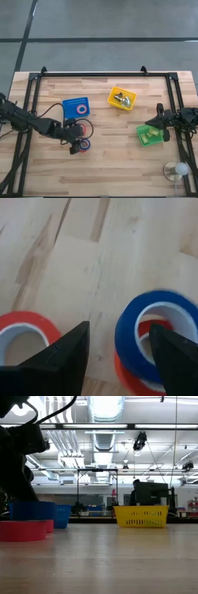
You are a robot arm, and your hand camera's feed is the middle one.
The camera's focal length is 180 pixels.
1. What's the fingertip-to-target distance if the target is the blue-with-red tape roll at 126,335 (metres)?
0.020
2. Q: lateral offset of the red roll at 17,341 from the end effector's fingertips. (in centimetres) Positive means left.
8.3
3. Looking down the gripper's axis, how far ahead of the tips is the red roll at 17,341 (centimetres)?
3.0
